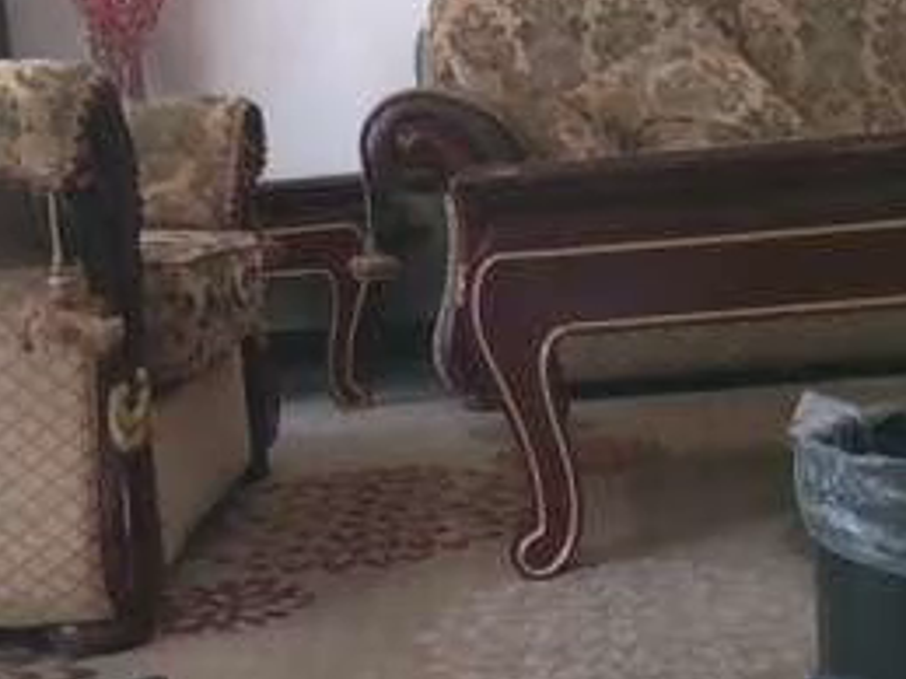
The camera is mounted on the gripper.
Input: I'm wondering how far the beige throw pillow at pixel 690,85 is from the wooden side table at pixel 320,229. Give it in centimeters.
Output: 91.8cm
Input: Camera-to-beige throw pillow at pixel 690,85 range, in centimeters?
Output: 312.1cm
